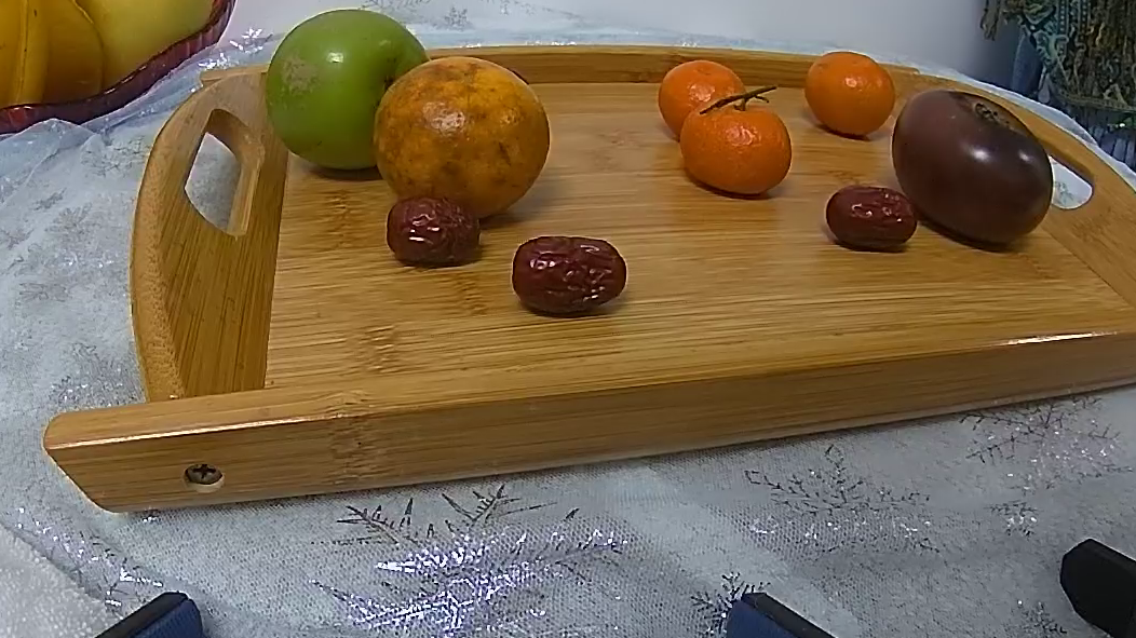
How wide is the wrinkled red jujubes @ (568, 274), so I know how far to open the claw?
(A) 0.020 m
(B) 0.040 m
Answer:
A
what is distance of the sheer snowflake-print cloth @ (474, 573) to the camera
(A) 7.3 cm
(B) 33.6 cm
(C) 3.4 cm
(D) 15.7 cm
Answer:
D
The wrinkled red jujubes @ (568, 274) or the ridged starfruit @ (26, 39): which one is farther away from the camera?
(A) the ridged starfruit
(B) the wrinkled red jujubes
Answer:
A
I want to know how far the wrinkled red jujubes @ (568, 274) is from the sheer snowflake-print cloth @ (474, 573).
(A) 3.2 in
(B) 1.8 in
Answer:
A
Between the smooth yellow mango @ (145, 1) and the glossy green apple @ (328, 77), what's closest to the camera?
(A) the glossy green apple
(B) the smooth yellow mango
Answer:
A
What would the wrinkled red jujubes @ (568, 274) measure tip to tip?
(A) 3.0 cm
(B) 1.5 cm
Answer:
A
